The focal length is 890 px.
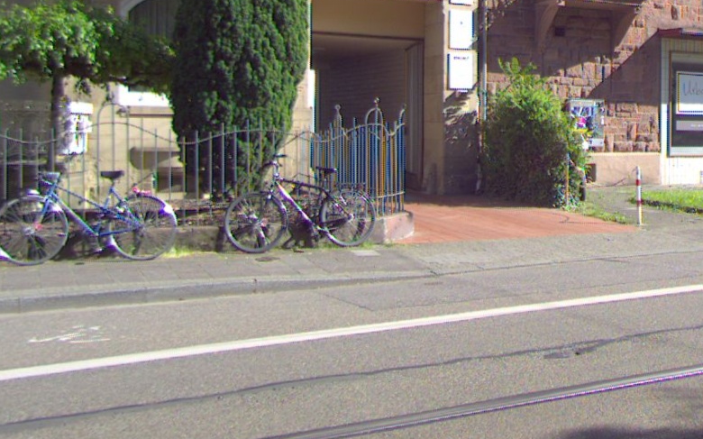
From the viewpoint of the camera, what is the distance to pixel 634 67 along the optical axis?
19913 mm

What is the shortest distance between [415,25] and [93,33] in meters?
8.73

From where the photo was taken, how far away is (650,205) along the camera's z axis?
1501 cm

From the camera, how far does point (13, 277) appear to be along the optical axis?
9.31 m

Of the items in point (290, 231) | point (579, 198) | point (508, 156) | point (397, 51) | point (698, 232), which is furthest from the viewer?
point (397, 51)

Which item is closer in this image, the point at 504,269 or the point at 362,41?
the point at 504,269

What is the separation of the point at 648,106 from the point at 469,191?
581cm

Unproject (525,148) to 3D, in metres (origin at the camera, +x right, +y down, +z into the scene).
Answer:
(3.26, -1.27, 16.56)

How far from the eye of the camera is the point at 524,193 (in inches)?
656

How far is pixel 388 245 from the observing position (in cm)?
1126

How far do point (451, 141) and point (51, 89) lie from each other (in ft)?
26.1

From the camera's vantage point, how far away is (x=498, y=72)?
18723mm

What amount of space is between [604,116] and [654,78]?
169cm

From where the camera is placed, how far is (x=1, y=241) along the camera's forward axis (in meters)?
10.3

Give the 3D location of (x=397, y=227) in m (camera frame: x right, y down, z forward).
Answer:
(0.65, 0.11, 12.33)

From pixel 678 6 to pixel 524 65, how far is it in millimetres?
4635

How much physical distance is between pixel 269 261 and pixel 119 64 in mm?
3591

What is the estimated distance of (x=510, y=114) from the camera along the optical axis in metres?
16.9

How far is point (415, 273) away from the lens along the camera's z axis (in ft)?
31.9

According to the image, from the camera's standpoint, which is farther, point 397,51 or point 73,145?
point 397,51

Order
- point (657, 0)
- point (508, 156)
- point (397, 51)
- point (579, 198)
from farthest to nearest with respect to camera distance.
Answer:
point (397, 51), point (657, 0), point (508, 156), point (579, 198)

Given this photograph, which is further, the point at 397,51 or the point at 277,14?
the point at 397,51

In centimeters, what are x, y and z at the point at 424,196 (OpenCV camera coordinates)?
(136, -41, 1663)
